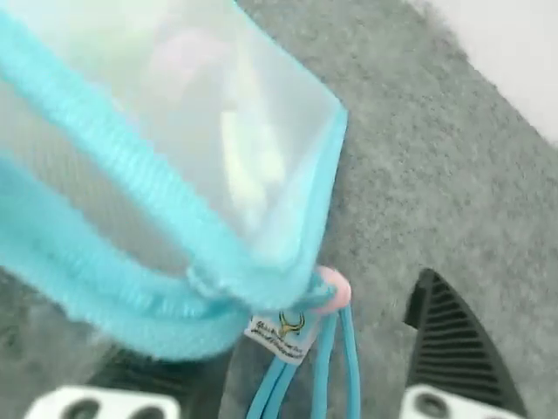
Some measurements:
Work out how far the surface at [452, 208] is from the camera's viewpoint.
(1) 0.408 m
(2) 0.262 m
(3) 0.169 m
(2)
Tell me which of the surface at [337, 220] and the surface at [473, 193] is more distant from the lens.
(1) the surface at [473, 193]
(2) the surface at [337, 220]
(1)
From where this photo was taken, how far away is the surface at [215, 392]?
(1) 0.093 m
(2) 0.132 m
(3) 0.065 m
(1)
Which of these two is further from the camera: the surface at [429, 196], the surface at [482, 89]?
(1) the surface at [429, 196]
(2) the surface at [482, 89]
(2)
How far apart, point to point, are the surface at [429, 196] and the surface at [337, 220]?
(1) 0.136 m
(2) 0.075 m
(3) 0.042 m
(2)
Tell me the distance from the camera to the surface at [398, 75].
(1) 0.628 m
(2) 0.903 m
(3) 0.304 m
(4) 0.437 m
(3)
